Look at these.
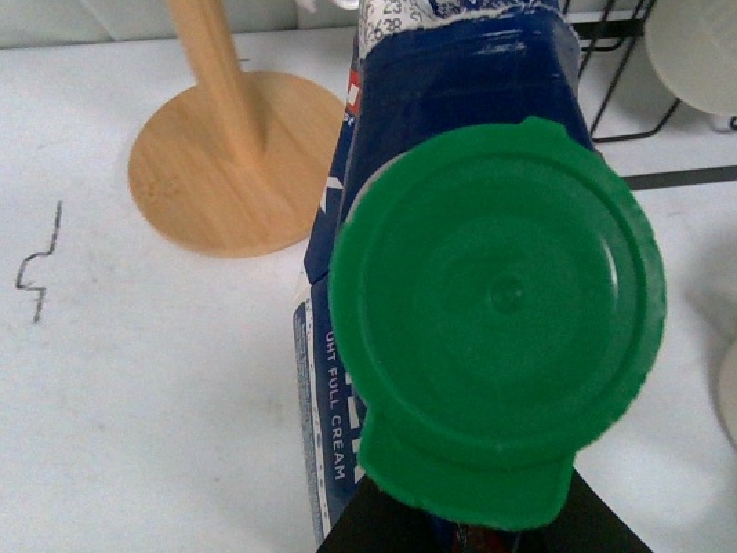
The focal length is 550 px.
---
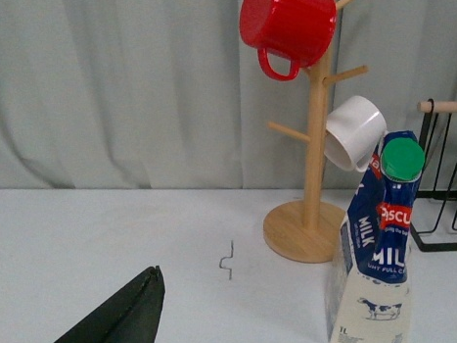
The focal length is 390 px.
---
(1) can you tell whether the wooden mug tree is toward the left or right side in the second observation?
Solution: right
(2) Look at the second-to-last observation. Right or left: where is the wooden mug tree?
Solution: left
